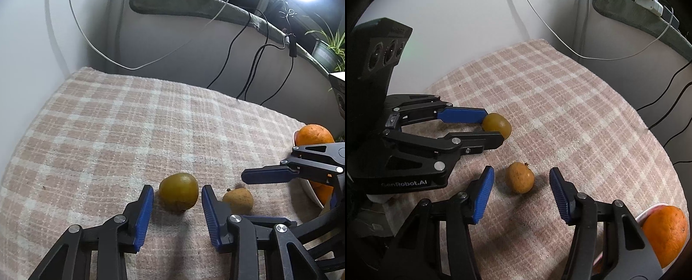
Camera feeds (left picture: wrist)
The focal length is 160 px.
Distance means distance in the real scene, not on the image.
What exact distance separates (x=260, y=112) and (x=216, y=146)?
6.83 inches

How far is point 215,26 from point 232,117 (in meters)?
0.251

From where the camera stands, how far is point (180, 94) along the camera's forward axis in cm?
24.6

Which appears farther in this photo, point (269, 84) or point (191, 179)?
point (269, 84)

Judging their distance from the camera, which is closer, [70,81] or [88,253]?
[88,253]

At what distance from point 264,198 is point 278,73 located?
0.410m

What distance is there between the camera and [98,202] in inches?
4.45

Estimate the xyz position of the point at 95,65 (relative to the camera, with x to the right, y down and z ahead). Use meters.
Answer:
(-0.191, -0.187, 0.322)

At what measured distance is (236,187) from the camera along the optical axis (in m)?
0.154

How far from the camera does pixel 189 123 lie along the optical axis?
0.670ft

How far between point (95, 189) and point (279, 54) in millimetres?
516

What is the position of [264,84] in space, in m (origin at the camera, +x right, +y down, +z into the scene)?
(0.282, -0.176, 0.404)

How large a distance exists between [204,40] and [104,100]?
0.951 ft

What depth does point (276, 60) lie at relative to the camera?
337mm

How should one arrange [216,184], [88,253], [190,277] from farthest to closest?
[216,184], [190,277], [88,253]

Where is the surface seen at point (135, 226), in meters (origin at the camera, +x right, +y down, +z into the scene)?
(-0.020, 0.045, 0.072)

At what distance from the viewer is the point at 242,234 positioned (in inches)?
2.40

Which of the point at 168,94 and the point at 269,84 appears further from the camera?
the point at 269,84

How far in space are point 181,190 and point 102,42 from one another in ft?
1.300

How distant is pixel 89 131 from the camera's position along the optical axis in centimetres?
16.0

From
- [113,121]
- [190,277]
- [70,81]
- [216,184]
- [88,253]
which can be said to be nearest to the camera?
[88,253]

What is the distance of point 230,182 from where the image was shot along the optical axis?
158mm
